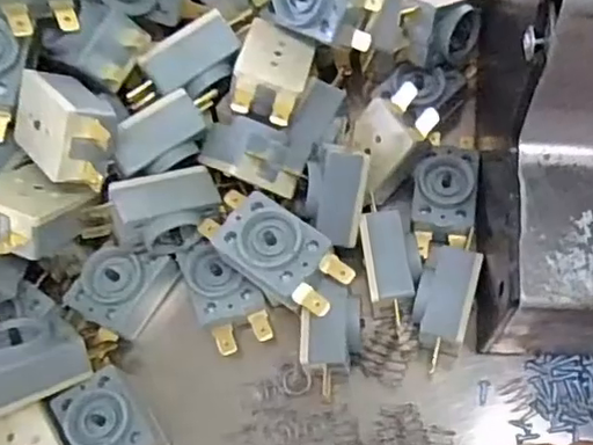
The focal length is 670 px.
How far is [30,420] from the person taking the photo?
10.01 inches

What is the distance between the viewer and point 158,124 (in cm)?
26.6

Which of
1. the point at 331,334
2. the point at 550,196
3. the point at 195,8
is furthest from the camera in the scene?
the point at 195,8

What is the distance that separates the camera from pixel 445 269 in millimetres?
253

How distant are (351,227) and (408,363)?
5.9 centimetres

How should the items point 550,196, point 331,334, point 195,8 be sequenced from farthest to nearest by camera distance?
point 195,8, point 331,334, point 550,196

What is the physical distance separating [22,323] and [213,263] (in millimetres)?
70

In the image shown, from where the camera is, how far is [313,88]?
0.289 m

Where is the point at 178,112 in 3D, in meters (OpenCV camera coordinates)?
(-0.042, -0.040, 0.270)

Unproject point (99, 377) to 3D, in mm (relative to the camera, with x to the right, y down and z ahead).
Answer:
(-72, 59, 263)

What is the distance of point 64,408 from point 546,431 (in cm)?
18.2

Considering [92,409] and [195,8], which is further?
[195,8]

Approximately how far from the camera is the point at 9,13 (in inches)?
10.23

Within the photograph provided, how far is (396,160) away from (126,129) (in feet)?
0.329

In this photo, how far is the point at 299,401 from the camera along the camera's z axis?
10.33 inches

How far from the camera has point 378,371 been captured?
0.865ft

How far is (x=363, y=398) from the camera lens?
0.259m

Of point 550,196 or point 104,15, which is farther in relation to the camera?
point 104,15

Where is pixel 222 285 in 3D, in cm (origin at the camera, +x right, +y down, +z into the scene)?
(-2.8, 2.5, 27.0)

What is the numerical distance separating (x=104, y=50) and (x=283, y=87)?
6.5 centimetres

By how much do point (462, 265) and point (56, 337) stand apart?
0.151 m

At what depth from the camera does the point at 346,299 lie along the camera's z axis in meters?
0.252
